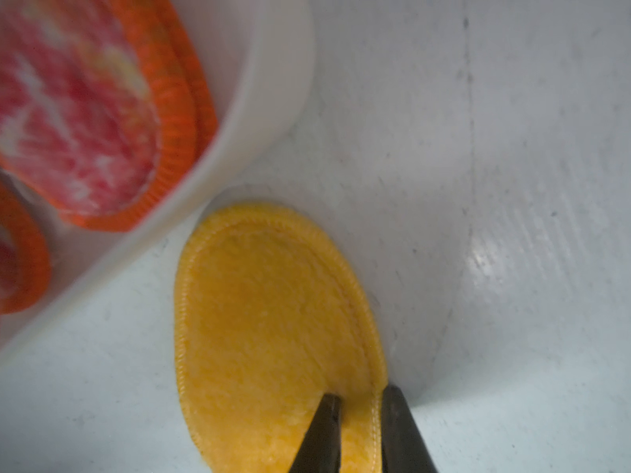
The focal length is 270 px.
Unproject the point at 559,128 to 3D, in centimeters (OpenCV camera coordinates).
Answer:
(5.6, -2.3, 5.6)

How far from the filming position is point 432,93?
0.198ft

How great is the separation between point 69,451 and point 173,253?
14.0 centimetres

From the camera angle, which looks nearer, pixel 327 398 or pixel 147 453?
pixel 327 398

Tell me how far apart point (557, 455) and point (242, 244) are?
0.132 meters

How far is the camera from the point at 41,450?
15.1cm

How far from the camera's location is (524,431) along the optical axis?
8.5 centimetres

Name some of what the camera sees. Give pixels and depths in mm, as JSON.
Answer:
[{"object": "flat yellow-orange insole", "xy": [271, 319], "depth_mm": 84}]

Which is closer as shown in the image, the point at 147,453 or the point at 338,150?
the point at 338,150

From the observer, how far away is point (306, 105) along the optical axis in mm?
67

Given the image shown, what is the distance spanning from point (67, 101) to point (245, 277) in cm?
5.2

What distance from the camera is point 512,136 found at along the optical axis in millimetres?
59

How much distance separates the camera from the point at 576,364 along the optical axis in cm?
7.2

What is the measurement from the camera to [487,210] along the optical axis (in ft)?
0.213

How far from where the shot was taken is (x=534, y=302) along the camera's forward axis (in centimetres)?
6.9

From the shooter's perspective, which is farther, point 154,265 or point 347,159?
point 154,265

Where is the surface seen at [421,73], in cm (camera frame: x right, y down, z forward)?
(2.5, -3.5, 6.0)
